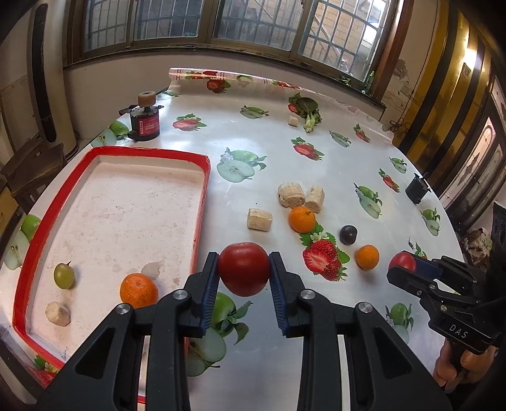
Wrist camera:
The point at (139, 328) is 10.7 centimetres above the table.
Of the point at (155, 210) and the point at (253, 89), the point at (155, 210) is lower.
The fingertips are 7.4 centimetres off the table.
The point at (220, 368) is 0.0 centimetres above the table.
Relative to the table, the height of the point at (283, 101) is 2.2 centimetres.
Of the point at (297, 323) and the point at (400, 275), the point at (297, 323) is higher.
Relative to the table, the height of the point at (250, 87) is 4.2 centimetres.
